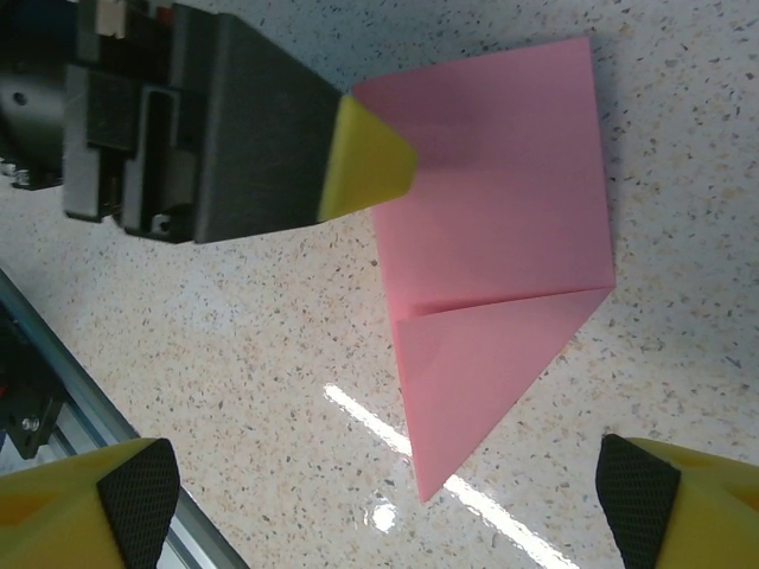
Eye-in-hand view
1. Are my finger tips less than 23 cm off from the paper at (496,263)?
yes
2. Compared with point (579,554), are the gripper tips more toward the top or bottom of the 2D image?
top
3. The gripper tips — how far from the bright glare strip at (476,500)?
about 13.4 cm
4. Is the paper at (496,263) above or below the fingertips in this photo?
above
